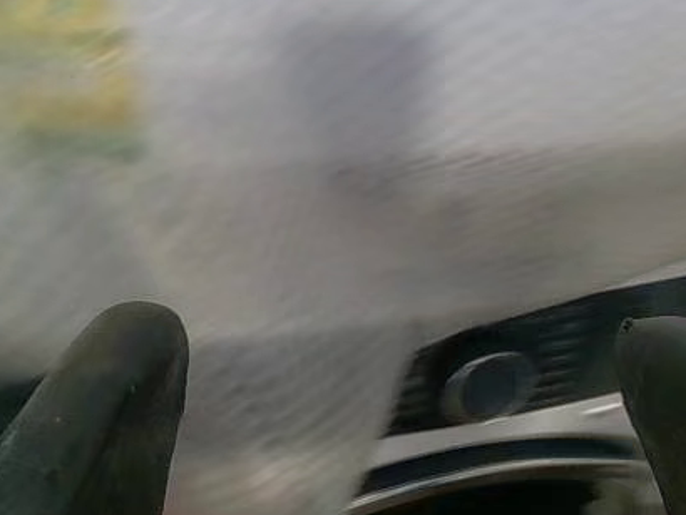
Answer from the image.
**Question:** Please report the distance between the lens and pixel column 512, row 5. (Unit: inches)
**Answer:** 7.1 inches

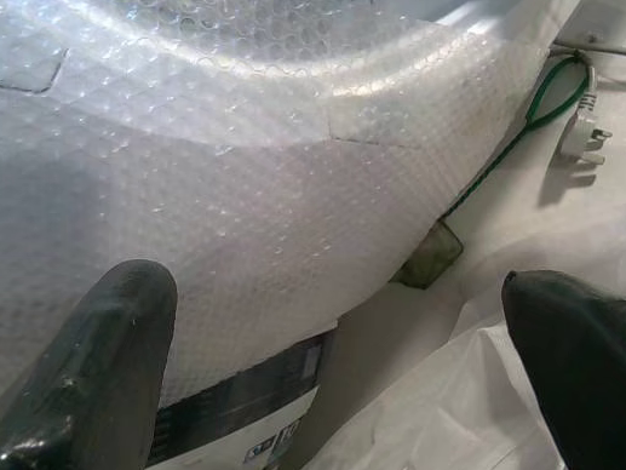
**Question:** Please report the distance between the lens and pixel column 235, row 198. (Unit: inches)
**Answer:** 9.5 inches

